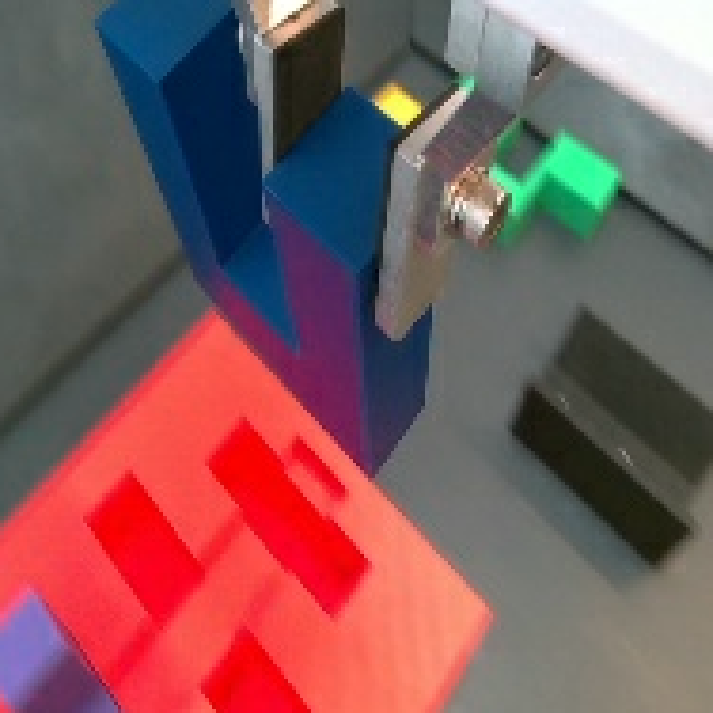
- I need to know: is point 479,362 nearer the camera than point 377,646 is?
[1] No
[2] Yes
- [1] No
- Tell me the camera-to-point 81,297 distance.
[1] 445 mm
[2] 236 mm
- [1] 445 mm
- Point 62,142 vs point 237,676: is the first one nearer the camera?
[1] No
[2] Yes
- [1] No
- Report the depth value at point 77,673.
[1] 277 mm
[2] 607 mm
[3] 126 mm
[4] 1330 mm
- [1] 277 mm
